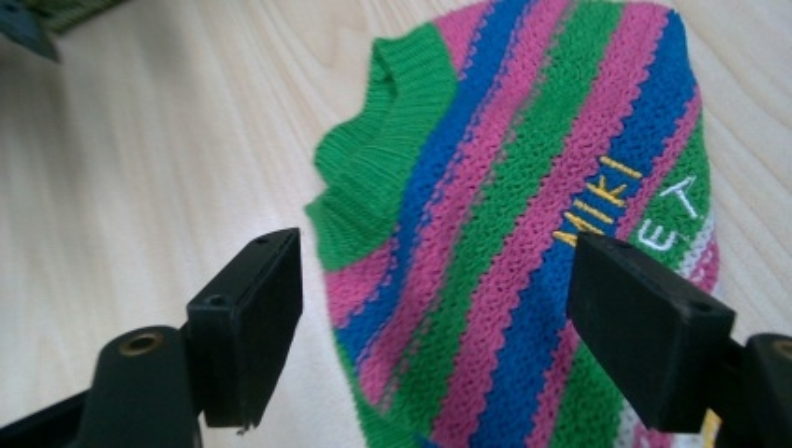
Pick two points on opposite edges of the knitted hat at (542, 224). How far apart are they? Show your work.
True size ≈ 12.5 cm
Edges: (314, 224), (712, 224)
Apparent size = 712 − 314 = 398 px
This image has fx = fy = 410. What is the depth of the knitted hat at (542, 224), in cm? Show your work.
Distance = focal length × true size / apparent size = 410 × 12.5 / 398 = 12.9 cm
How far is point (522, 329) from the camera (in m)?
0.121
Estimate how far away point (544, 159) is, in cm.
12.9
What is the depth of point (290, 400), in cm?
14.8
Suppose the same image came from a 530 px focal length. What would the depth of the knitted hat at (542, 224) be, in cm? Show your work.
Distance = focal length × true size / apparent size = 530 × 12.5 / 398 = 16.6 cm
